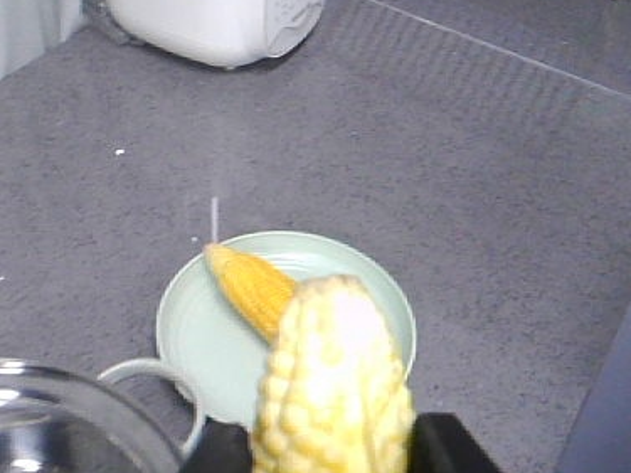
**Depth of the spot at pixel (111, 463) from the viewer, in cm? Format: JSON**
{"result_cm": 46.4}

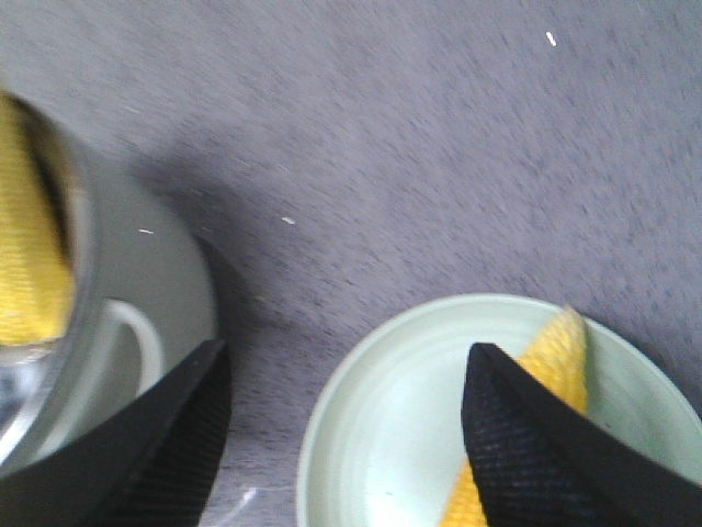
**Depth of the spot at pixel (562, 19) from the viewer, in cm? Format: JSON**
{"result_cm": 38.5}

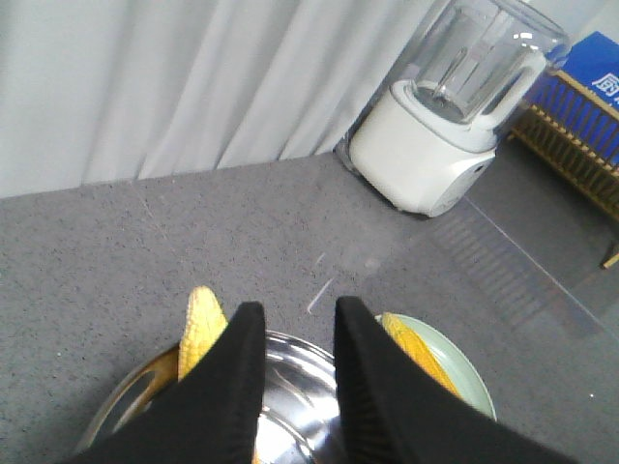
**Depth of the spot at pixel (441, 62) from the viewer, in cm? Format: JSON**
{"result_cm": 79.3}

